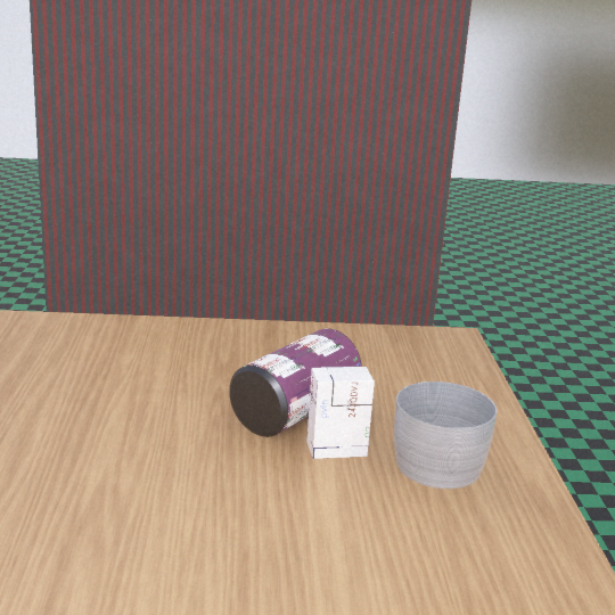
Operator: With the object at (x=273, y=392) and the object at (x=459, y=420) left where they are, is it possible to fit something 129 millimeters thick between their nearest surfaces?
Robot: no
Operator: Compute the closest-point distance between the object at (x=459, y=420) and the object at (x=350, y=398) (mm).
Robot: 19 millimeters
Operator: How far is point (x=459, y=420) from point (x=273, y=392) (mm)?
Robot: 165 millimeters
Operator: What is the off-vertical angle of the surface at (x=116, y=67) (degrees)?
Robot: 0 degrees
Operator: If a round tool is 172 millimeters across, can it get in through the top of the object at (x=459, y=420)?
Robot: no
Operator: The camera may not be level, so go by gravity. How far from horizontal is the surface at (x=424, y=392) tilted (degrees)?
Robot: 89 degrees
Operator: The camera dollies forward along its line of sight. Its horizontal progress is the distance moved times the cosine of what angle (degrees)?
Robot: 22 degrees
